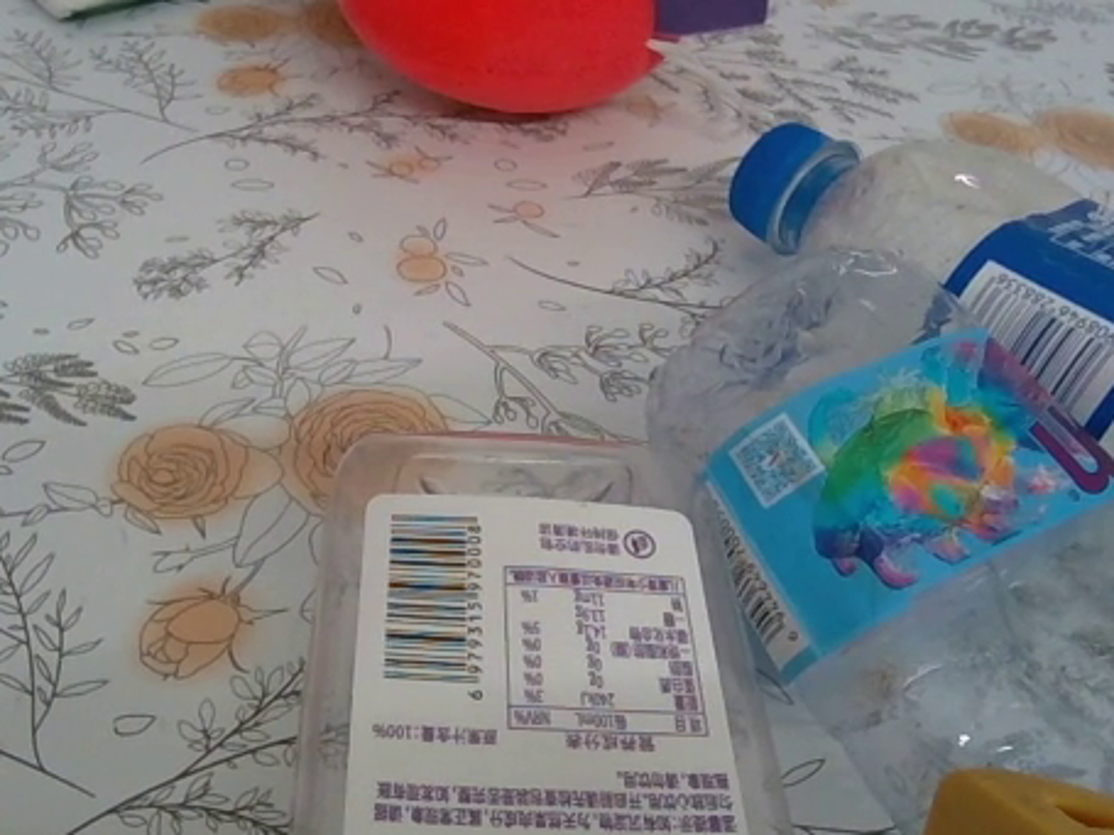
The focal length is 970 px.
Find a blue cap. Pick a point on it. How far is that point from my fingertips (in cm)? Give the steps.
Where the fingertips would meet: at (457, 824), depth ≈ 9.3 cm
Blue cap: at (794, 165), depth ≈ 24.0 cm
Forward = object depth - fingertip depth = 24.0 - 9.3 = 14.7 cm
Right of the fingertips ≈ 8.8 cm
Down from the fingertips ≈ -11.0 cm
Total distance = sqrt(forward^2 + right^2 + down^2) = sqrt(14.7^2 + 8.8^2 + (-11.0)^2) = 20.4 cm
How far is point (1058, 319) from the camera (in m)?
0.18
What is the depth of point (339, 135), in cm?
29.5
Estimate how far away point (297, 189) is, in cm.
27.5
